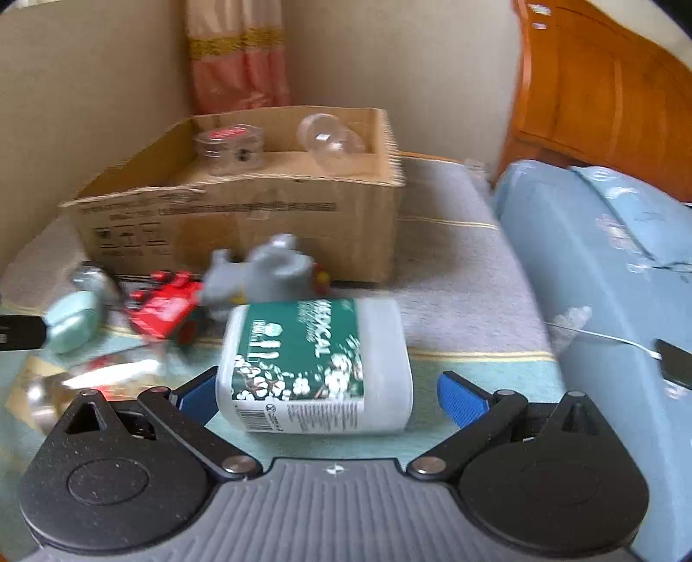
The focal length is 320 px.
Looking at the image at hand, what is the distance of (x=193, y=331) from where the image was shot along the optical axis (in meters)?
0.18

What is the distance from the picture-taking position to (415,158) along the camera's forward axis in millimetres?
397

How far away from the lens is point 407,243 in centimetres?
25.9

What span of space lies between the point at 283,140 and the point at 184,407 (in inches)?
14.26

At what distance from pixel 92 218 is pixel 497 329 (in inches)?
11.61

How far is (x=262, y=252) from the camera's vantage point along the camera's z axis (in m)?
0.17

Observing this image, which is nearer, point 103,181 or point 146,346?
point 146,346

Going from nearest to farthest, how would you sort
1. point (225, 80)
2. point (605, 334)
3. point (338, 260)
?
point (338, 260) → point (605, 334) → point (225, 80)

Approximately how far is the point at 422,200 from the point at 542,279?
1.506 feet

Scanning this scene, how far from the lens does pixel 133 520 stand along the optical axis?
35mm

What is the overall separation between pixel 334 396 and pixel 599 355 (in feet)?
1.63

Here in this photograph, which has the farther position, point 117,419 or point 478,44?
point 478,44

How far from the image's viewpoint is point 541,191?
2.039ft

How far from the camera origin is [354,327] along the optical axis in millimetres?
142

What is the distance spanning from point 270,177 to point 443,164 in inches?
12.13

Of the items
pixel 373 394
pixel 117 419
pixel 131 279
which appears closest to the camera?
pixel 117 419

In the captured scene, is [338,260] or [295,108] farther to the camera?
[295,108]

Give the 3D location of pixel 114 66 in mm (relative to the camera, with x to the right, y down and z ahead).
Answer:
(-414, -431, 375)

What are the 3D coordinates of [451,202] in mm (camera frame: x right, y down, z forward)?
(123, -100, 315)

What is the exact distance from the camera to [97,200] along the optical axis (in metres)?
0.17

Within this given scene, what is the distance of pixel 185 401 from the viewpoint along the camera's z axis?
92 millimetres

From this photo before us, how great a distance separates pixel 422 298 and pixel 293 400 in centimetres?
12.7

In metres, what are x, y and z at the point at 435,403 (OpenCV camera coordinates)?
(0.053, 0.057, 0.160)
